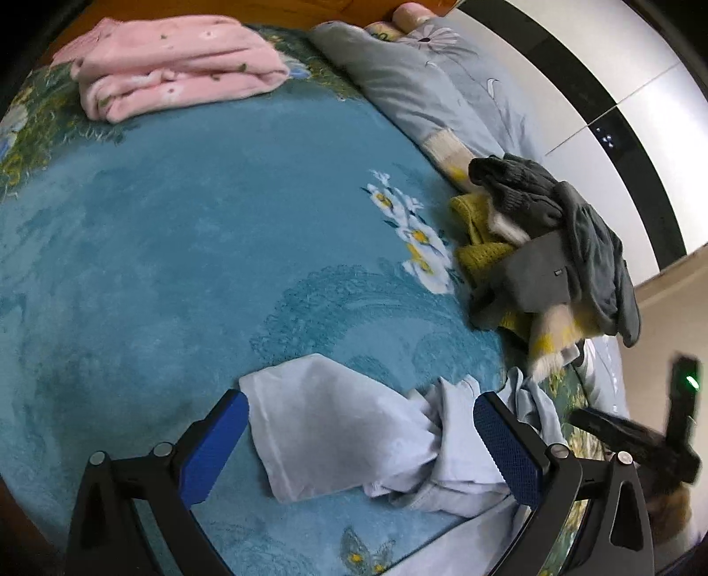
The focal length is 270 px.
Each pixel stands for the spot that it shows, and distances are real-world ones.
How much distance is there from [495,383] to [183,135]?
45.9cm

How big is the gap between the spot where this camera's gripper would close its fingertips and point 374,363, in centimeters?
9.0

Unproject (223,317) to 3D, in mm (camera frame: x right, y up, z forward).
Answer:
(-91, -4, 170)

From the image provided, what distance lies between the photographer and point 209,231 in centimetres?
18.5

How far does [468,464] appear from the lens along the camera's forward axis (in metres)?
0.16

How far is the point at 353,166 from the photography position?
1.042 ft

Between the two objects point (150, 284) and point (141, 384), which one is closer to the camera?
point (141, 384)

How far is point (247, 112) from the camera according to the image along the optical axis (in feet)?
0.84

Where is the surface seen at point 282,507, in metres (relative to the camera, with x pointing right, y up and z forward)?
(-0.048, -0.127, 0.137)

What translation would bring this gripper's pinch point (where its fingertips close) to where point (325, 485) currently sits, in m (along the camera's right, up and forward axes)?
(-0.019, -0.068, 0.007)

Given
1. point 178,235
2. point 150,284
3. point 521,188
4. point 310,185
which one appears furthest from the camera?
point 521,188

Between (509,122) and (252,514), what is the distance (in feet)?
3.53

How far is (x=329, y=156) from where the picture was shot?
30.1 cm

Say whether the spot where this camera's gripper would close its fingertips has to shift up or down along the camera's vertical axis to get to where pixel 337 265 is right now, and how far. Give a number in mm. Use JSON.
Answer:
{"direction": "up", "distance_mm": 76}

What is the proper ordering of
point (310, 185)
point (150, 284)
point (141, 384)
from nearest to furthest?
point (141, 384)
point (150, 284)
point (310, 185)

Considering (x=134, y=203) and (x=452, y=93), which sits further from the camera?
(x=452, y=93)

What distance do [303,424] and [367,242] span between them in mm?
189

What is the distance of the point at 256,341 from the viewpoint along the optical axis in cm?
17.7

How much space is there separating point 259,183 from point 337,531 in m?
0.30

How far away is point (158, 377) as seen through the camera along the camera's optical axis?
132 mm

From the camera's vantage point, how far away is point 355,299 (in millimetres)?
235

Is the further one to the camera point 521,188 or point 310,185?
point 521,188

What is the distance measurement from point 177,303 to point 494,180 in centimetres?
41.1

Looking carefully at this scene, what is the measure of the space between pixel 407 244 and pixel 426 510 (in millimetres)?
280

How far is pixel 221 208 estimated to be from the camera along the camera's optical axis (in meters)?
0.20

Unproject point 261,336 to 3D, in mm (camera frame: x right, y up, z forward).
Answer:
(-66, -17, 180)

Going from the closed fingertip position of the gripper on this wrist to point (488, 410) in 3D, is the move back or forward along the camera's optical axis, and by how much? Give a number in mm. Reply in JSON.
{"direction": "back", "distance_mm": 33}
